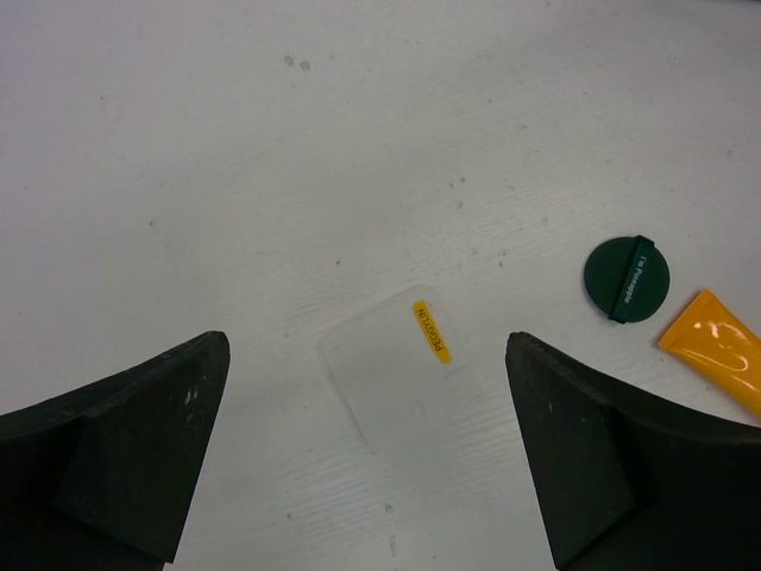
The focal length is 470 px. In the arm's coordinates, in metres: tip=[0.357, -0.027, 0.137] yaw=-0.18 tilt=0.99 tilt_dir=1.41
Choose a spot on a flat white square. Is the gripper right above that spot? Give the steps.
Flat white square: pixel (392, 375)
Where the gripper would land: (381, 342)
Gap right in the image ~ 0.006 m
Gap up in the image ~ -0.019 m
Image right, in the arm's axes = (cos(yaw), sin(yaw)) = (cos(-0.18), sin(-0.18)) = (0.984, -0.179)
Image up, in the arm's axes = (-sin(yaw), cos(yaw)) = (0.179, 0.984)
Move = gap right * image right + gap up * image up = 0.006 * (0.984, -0.179) + (-0.019) * (0.179, 0.984) = (0.003, -0.020) m
Target = tip + move = (0.357, -0.027) + (0.003, -0.020) = (0.360, -0.047) m
Length of the move = sqrt(0.003**2 + (-0.020)**2) = 0.02022 m
Lined up (within 0.02 m)? 0.02022 >= 0.02, so no
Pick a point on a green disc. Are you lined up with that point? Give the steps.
Green disc: pixel (627, 278)
Where the gripper would land: (381, 342)
Gap right in the image ~ 0.147 m
Gap up in the image ~ 0.036 m
Image right, in the arm's axes = (cos(yaw), sin(yaw)) = (cos(-0.18), sin(-0.18)) = (0.984, -0.179)
Image up, in the arm's axes = (-sin(yaw), cos(yaw)) = (0.179, 0.984)
Move = gap right * image right + gap up * image up = 0.147 * (0.984, -0.179) + 0.036 * (0.179, 0.984) = (0.151, 0.009) m
Target = tip + move = (0.357, -0.027) + (0.151, 0.009) = (0.508, -0.018) m
Length of the move = sqrt(0.151**2 + 0.009**2) = 0.151 m
Lined up (within 0.02 m)? 0.151 >= 0.02, so no
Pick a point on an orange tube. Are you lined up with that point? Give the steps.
Orange tube: pixel (719, 351)
Where the gripper would land: (381, 342)
Gap right in the image ~ 0.199 m
Gap up in the image ~ -0.008 m
Image right, in the arm's axes = (cos(yaw), sin(yaw)) = (cos(-0.18), sin(-0.18)) = (0.984, -0.179)
Image up, in the arm's axes = (-sin(yaw), cos(yaw)) = (0.179, 0.984)
Move = gap right * image right + gap up * image up = 0.199 * (0.984, -0.179) + (-0.008) * (0.179, 0.984) = (0.194, -0.043) m
Target = tip + move = (0.357, -0.027) + (0.194, -0.043) = (0.551, -0.070) m
Length of the move = sqrt(0.194**2 + (-0.043)**2) = 0.199 m
Lined up (within 0.02 m)? 0.199 >= 0.02, so no
